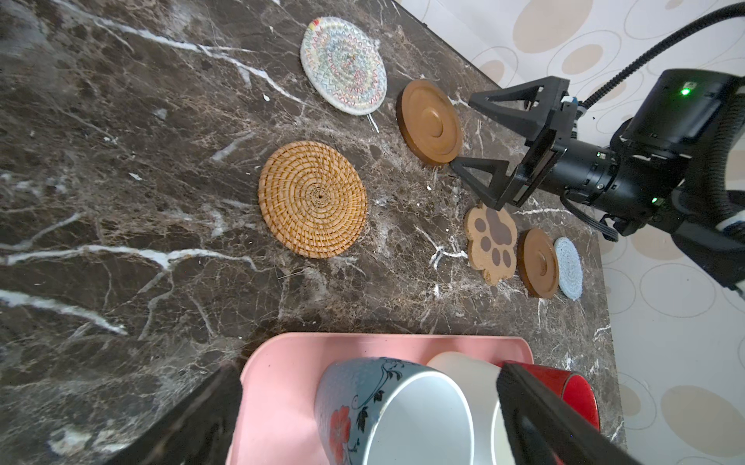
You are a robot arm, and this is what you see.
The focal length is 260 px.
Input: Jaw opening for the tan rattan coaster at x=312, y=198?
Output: Roughly 4.1 inches.
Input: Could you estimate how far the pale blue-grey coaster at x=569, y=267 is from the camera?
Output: Roughly 19.4 inches.
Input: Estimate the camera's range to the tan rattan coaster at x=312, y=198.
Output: Roughly 9.6 inches.
